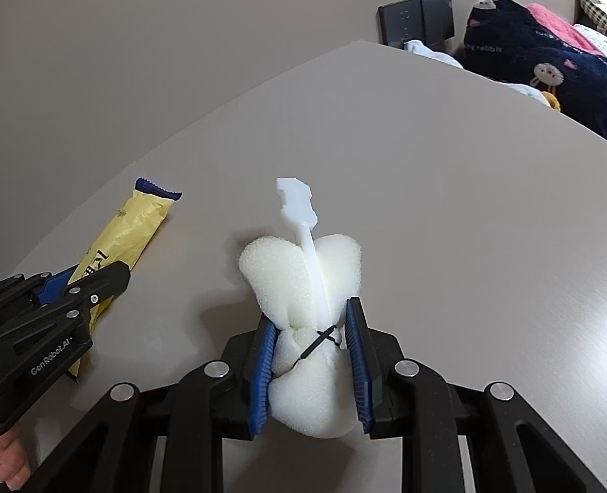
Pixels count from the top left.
Next, the distance between point <224, 199> and point <181, 269>. In mm, please.
59 mm
Any idea how far point <85, 284> is from point <449, 141> in mm?
256 mm
Hey, which is nearer the camera, point <118, 16> or point <85, 284>?
Point <85, 284>
Say whether point <255, 322> sits closer to the lens than point <449, 141> does. Yes or no?
Yes
What's the camera depth reading for point <224, 199> in mm?
217 mm
For this image, determine the depth of point <478, 118>. In mm, please.
207 mm
